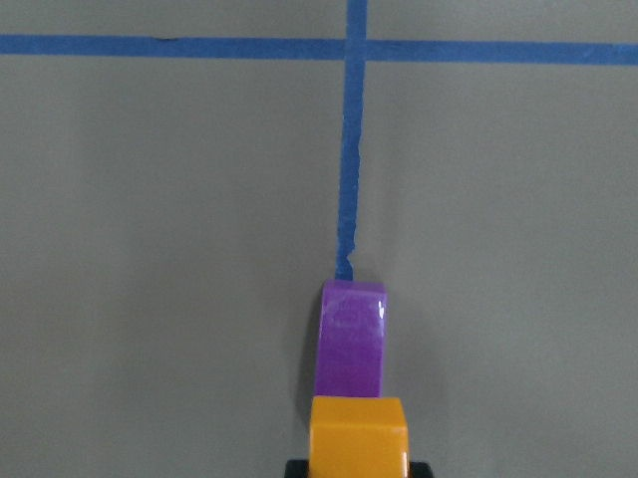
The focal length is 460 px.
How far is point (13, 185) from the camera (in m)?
0.249
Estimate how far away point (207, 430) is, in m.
0.258
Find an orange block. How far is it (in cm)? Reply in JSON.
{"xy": [357, 436], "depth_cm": 14.5}
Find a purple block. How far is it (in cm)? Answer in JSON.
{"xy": [351, 339], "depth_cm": 21.2}
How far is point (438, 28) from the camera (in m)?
0.220
